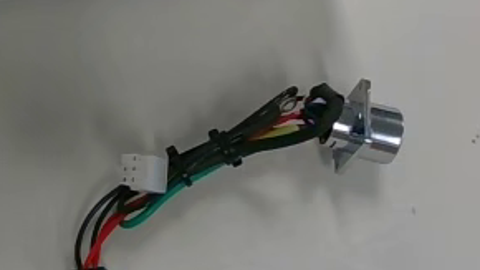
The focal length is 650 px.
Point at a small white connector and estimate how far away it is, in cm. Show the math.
Location: (136, 171)
Endpoints: (144, 156), (144, 191)
Apparent span = 191 - 156 = 35 px
True span: about 1.4 cm
Depth = focal length * true span / apparent span = 650 * 1.4 / 35 = 26.0 cm
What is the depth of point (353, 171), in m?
0.300
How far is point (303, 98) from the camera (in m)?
0.296
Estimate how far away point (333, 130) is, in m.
0.278
